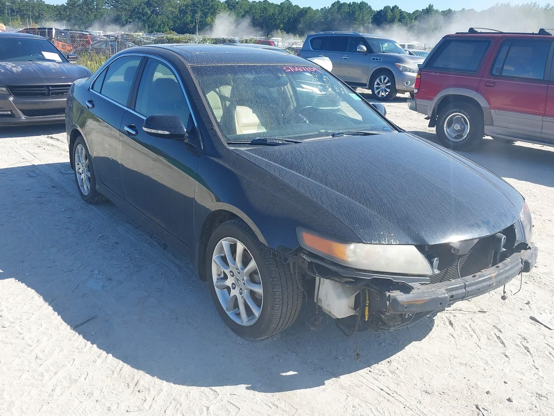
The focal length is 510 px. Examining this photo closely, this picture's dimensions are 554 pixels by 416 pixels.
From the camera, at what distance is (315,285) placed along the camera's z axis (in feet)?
9.44

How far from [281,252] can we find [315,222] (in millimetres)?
245

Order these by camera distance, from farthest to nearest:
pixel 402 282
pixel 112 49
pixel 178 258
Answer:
pixel 112 49, pixel 178 258, pixel 402 282

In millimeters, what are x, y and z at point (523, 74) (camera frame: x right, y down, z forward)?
(3753, -2029, 7822)

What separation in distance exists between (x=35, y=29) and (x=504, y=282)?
34.1 metres

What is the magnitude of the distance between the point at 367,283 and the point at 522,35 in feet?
22.4

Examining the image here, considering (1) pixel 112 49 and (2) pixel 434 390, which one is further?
(1) pixel 112 49

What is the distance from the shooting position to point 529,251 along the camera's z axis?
3206mm

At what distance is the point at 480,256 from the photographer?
2.98 meters

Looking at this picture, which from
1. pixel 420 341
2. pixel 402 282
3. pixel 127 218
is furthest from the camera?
pixel 127 218

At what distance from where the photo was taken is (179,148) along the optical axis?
3580mm

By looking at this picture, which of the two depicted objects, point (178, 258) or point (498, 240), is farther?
point (178, 258)

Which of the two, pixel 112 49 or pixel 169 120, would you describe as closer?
pixel 169 120

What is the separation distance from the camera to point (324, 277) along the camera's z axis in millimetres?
2653

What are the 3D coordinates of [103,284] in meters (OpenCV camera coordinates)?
(-1.34, 0.59, 3.96)

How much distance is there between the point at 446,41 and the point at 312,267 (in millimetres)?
7352

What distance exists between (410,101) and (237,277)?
699 cm

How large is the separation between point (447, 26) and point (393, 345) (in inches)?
2963

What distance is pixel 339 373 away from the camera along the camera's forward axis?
3.01 metres

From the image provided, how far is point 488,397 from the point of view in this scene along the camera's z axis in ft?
9.31

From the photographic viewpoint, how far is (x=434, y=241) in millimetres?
2721

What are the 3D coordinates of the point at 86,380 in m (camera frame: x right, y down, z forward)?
(-1.08, 0.97, 2.90)

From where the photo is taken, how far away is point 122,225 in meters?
5.02
